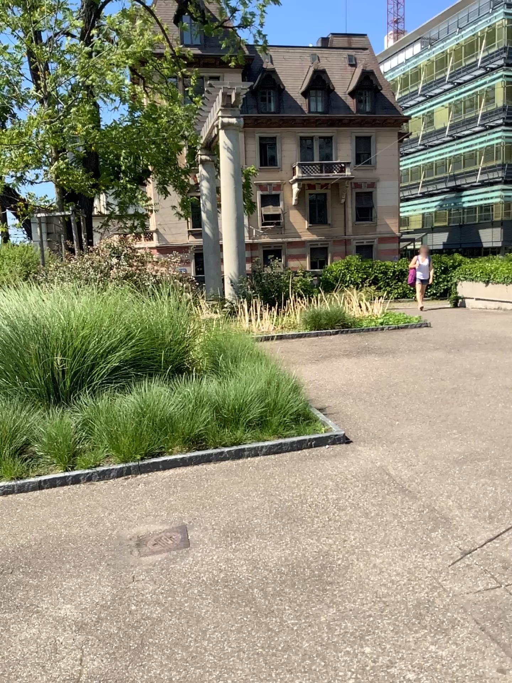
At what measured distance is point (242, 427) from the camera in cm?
447

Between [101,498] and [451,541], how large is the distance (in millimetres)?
2102

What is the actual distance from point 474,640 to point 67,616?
1639mm

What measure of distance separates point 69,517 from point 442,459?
2.42m

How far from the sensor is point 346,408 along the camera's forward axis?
4996 millimetres

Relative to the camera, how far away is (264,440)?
4285 mm

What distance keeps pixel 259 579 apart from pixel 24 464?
2233 millimetres

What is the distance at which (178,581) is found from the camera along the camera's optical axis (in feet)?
8.56

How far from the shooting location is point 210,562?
275 cm

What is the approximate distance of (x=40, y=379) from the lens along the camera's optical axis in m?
4.65

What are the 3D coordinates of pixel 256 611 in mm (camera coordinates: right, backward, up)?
(5, -2344, -1148)

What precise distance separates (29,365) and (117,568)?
7.35 ft

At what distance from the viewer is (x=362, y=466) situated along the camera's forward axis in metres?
3.80

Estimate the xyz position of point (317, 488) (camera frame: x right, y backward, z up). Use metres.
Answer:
(0.39, -3.51, -0.96)

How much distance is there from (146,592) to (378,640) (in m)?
1.04

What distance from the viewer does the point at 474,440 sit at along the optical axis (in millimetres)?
4059

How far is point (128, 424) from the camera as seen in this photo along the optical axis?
4156mm

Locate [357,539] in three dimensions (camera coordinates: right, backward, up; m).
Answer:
(0.52, -2.86, -1.04)
